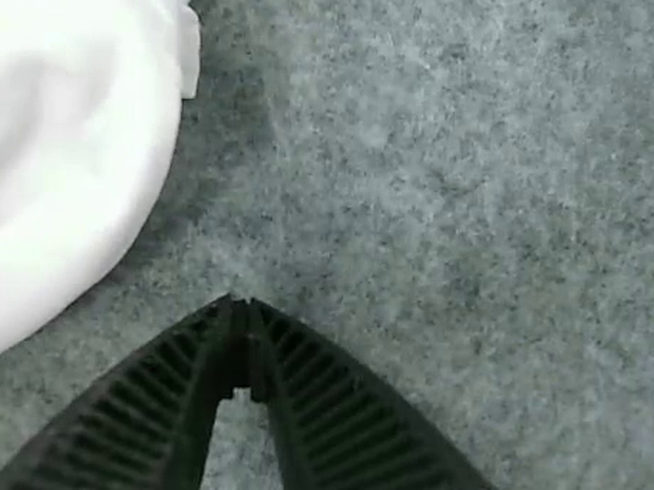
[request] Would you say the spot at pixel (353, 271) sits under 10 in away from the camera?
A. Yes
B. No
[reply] A
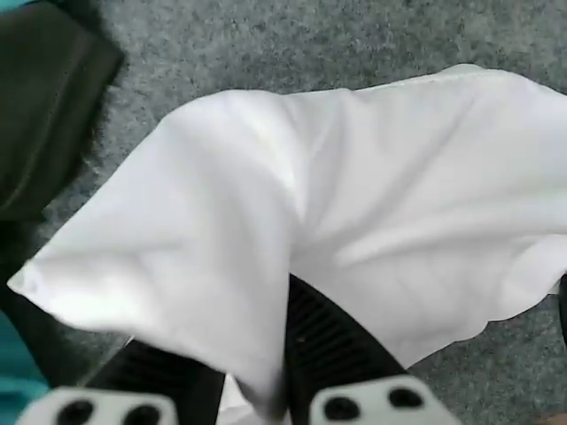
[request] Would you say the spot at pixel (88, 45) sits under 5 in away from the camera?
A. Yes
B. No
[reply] B
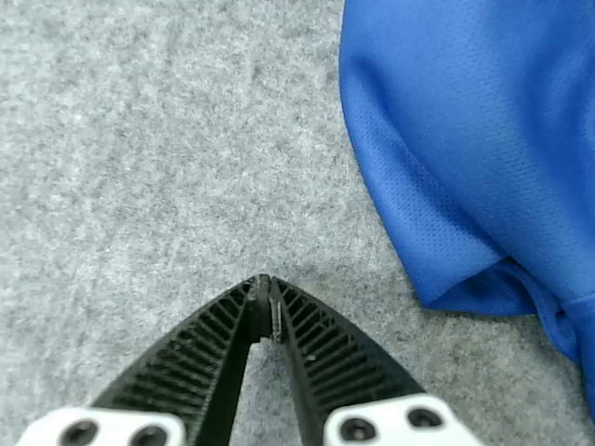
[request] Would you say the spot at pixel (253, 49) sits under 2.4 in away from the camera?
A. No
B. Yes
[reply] A
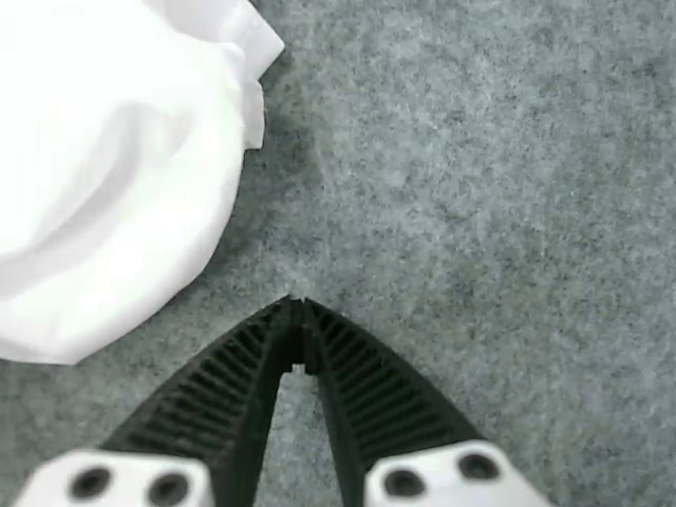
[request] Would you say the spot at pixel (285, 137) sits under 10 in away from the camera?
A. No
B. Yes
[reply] B
